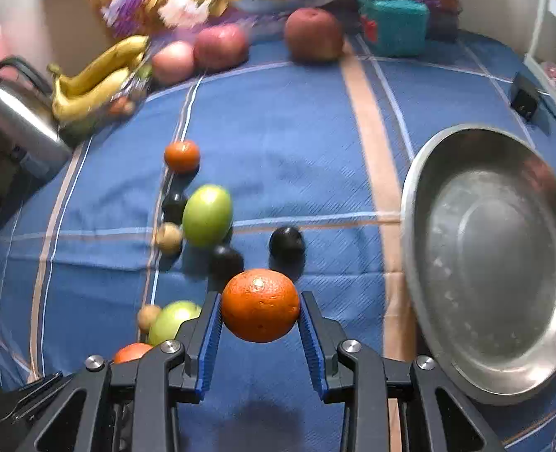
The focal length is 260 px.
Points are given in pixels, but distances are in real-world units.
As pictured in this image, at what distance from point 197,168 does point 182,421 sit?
0.783 ft

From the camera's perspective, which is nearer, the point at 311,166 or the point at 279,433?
the point at 279,433

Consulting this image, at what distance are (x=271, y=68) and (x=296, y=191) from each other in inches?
7.64

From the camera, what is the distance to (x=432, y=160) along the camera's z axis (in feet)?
0.566

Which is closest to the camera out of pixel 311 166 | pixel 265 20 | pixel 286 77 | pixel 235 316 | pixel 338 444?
pixel 235 316

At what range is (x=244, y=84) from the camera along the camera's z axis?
0.932 ft

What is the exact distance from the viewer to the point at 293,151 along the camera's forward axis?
0.745 feet

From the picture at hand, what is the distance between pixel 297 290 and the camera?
0.599 ft

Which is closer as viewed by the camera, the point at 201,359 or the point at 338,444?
the point at 201,359

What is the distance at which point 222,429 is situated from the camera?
0.147 metres

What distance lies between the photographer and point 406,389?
0.063 metres

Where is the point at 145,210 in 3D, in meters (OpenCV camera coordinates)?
(-0.137, -0.017, 0.239)

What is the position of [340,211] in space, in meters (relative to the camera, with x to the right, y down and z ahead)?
(0.049, -0.012, 0.198)

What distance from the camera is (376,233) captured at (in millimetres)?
185

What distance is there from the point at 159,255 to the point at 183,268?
0.031 m

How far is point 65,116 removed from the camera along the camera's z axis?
28.1cm

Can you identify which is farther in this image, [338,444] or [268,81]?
[268,81]

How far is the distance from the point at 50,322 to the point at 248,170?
319 millimetres

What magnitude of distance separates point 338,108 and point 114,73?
325 millimetres

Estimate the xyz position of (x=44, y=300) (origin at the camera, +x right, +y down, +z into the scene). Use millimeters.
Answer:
(-317, 100, 227)

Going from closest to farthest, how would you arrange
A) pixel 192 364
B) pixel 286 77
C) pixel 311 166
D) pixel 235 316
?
pixel 192 364 < pixel 235 316 < pixel 311 166 < pixel 286 77

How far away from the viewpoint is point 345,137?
0.221m

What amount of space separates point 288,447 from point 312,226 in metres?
0.174
